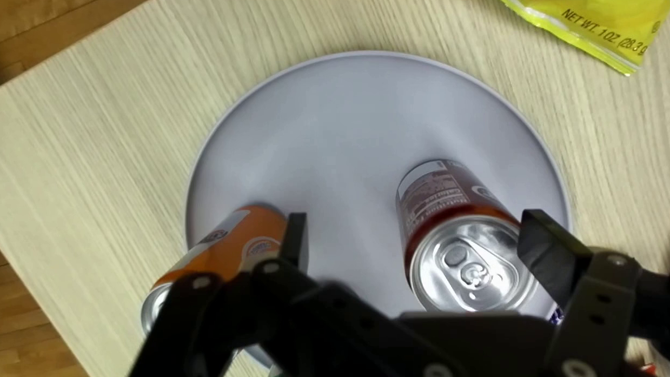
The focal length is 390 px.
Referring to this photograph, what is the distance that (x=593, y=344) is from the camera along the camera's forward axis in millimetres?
74

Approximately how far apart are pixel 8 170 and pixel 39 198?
0.031 m

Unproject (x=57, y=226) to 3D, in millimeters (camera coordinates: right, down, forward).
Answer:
(-223, 30, 321)

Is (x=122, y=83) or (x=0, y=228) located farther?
(x=0, y=228)

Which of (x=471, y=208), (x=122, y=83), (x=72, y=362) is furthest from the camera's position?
(x=72, y=362)

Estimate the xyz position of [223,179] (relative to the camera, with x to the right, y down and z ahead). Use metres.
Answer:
(-0.079, -0.006, 0.281)

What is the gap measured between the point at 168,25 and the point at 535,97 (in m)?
0.240

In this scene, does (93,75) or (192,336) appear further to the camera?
(93,75)

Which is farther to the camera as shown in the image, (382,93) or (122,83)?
(122,83)

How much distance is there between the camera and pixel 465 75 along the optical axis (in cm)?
23.1

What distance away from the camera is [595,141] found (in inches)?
9.68

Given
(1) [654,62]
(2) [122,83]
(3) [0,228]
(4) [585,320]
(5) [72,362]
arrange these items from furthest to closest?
(5) [72,362] > (3) [0,228] > (2) [122,83] > (1) [654,62] > (4) [585,320]

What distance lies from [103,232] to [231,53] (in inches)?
7.08

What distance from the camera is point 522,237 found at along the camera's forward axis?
0.154 meters

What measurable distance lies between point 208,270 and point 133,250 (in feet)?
0.503

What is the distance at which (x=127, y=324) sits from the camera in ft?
1.127

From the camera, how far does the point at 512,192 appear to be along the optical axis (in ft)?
0.845

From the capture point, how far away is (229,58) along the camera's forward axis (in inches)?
10.28

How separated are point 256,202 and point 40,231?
18.9 centimetres

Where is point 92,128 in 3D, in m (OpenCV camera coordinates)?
(-0.177, -0.044, 0.290)

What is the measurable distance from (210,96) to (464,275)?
0.660ft

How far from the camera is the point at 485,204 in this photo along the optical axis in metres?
0.171

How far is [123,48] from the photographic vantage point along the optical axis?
26.9cm
